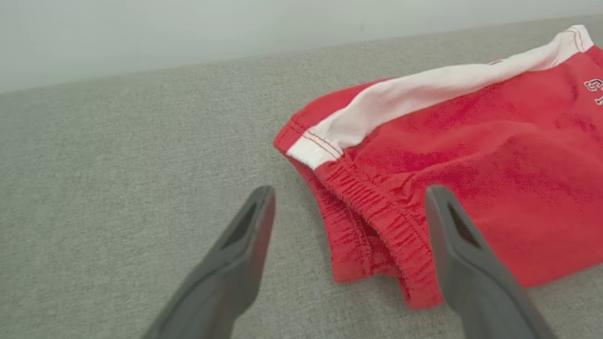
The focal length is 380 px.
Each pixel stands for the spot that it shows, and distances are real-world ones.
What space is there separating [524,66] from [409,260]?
7.31 inches

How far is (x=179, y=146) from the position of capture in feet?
0.816

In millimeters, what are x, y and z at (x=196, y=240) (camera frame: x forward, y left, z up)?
(200, 52, -36)

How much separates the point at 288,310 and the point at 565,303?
128 mm

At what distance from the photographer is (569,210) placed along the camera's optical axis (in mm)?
170

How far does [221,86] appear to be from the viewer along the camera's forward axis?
0.976 ft

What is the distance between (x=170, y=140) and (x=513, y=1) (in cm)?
51.6

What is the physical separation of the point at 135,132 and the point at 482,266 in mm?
241

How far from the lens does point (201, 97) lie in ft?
0.946

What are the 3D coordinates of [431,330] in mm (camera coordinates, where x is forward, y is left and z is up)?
(163, -56, -70)

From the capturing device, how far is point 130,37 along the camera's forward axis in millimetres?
448

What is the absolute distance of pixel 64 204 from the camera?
22.3cm

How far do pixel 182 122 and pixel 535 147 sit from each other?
214 millimetres

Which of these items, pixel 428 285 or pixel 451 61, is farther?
pixel 451 61

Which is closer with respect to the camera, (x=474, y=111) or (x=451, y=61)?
(x=474, y=111)

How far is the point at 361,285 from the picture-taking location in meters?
0.178

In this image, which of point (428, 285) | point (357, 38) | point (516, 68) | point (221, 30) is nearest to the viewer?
point (428, 285)

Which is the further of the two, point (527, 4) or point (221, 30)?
point (527, 4)

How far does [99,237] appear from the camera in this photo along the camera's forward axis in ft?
0.678

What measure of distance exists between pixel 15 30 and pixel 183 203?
351mm

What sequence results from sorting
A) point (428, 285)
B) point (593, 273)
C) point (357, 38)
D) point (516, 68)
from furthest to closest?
point (357, 38), point (516, 68), point (593, 273), point (428, 285)

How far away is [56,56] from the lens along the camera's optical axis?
448 millimetres

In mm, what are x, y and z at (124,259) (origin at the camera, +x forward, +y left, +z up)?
(197, 86, -44)
